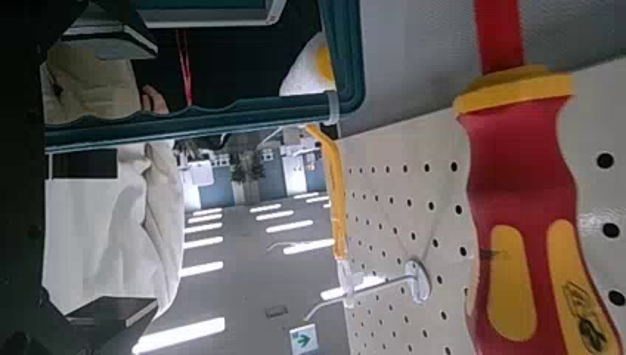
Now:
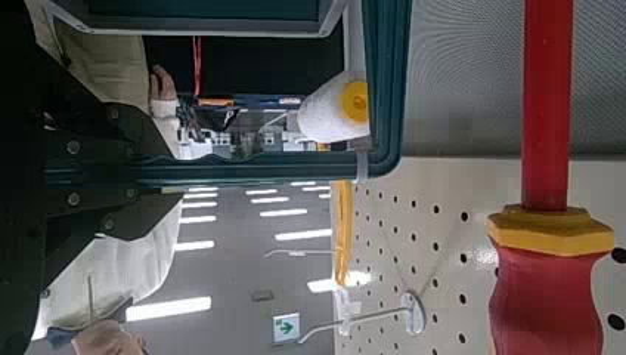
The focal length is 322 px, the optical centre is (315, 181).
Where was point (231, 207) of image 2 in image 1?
[236, 226]
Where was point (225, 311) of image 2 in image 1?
[239, 330]
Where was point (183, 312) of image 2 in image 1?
[198, 336]
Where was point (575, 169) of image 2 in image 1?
hidden
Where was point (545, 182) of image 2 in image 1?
[499, 43]
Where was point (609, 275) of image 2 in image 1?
[597, 184]
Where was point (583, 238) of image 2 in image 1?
[540, 80]
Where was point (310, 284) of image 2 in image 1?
[323, 294]
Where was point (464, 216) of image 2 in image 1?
[454, 167]
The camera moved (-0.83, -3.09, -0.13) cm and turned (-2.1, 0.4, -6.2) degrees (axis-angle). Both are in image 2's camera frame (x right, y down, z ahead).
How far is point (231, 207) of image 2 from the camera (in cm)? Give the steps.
Match in image 1: (236, 226)
Lens distortion: small
With the camera's turn undone = (236, 226) rotated by (2.1, -0.4, 6.2) degrees = (230, 205)
Parallax in y = 205 − 207 = -2 px, too small to triangulate
Depth by eye ≈ 412.5 cm
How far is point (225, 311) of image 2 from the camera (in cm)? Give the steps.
Match in image 1: (239, 330)
Lens distortion: small
With the camera's turn undone = (239, 330) rotated by (2.1, -0.4, 6.2) degrees = (223, 307)
Parallax in y = 307 − 311 = -4 px, too small to triangulate
Depth by eye ≈ 314.7 cm
